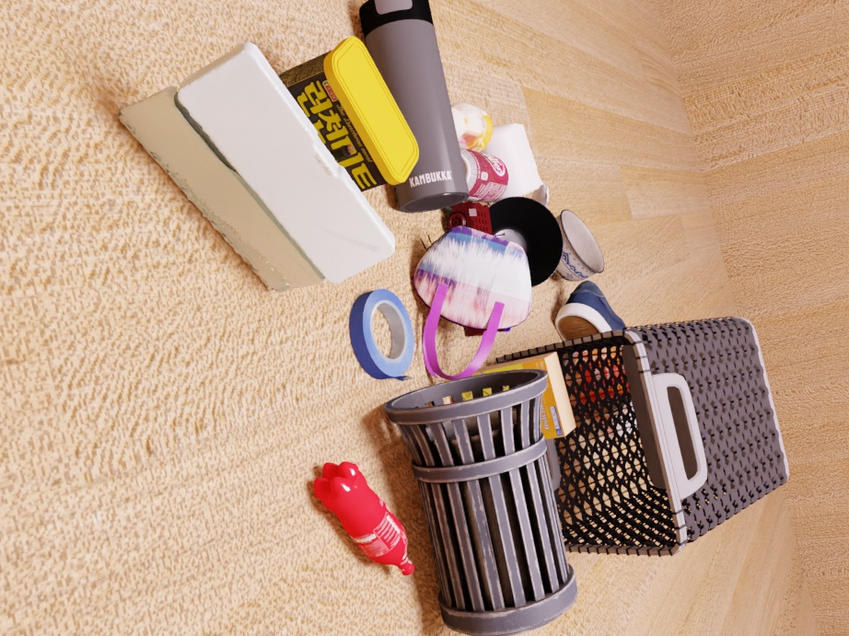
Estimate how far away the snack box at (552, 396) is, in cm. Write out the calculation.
Opposite edges: (528, 357), (548, 439)
Physical size ~ 9.7 cm
Apparent size = sqrt((548 - 528)**2 + (439 - 357)**2) = 84 px
Focal length ~ 840 px
Distance from the camera = focal length * physical size / apparent size = 840 * 9.7 / 84 = 97.0 cm
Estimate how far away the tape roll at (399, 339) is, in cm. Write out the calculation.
Opposite edges: (382, 289), (382, 379)
Physical size ~ 9.2 cm
Apparent size = 379 - 289 = 90 px
Distance from the camera = focal length * physical size / apparent size = 840 * 9.2 / 90 = 85.9 cm
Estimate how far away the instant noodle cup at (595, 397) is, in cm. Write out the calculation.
Opposite edges: (593, 348), (609, 438)
Physical size ~ 14.0 cm
Apparent size = sqrt((609 - 593)**2 + (438 - 348)**2) = 91 px
Distance from the camera = focal length * physical size / apparent size = 840 * 14.0 / 91 = 129.2 cm
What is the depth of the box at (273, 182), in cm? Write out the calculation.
Opposite edges: (191, 76), (340, 282)
Physical size ~ 19.6 cm
Apparent size = sqrt((340 - 191)**2 + (282 - 76)**2) = 254 px
Distance from the camera = focal length * physical size / apparent size = 840 * 19.6 / 254 = 64.8 cm
